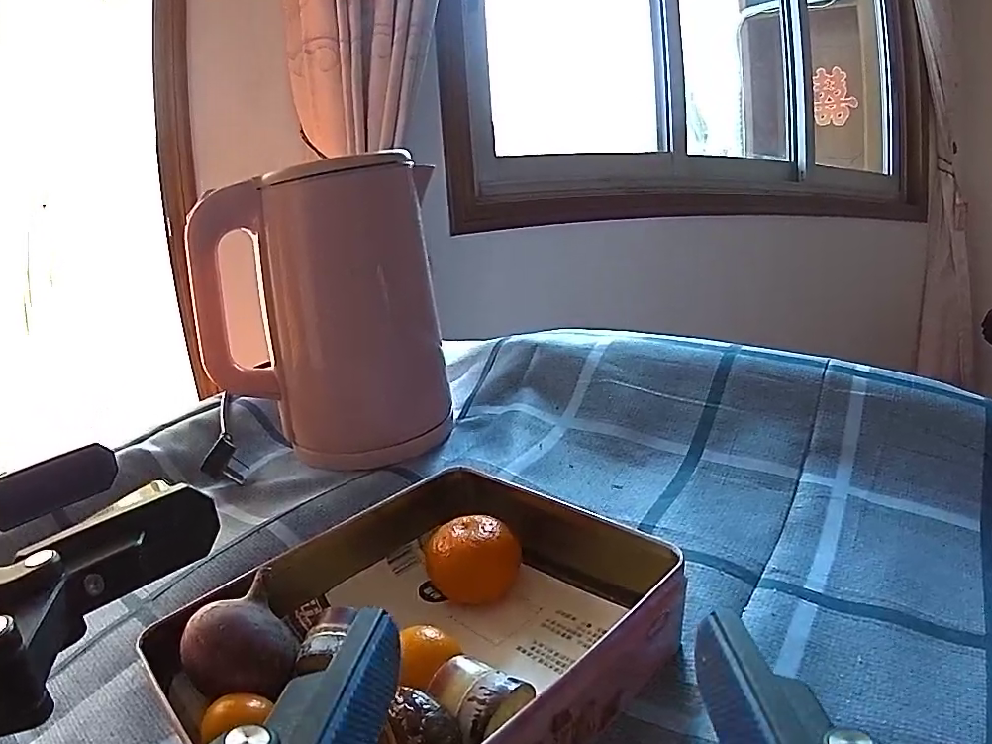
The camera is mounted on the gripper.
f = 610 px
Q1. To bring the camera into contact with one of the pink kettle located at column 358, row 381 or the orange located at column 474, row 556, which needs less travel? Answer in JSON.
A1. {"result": "the orange"}

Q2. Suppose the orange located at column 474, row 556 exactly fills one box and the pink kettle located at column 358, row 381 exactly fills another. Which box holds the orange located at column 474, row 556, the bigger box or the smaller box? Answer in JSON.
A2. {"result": "the smaller box"}

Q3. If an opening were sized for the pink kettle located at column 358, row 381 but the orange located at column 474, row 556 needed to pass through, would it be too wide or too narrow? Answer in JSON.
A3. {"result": "too wide"}

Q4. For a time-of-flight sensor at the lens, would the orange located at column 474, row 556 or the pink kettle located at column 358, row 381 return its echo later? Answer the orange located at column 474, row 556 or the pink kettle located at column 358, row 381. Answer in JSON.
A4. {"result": "the pink kettle"}

